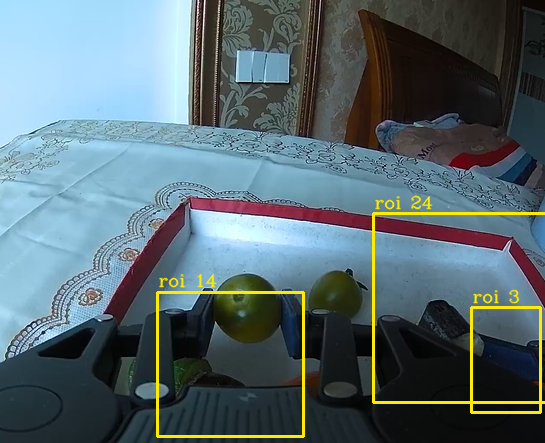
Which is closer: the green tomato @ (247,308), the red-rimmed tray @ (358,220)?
the green tomato
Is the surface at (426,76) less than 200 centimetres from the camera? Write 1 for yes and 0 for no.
1
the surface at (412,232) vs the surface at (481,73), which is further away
the surface at (481,73)
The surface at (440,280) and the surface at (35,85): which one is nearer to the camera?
the surface at (440,280)
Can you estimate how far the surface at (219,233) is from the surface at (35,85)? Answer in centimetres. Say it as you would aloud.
seventy centimetres
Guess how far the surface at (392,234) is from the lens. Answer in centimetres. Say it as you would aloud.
twenty-six centimetres
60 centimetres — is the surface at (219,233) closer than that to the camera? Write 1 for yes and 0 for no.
1
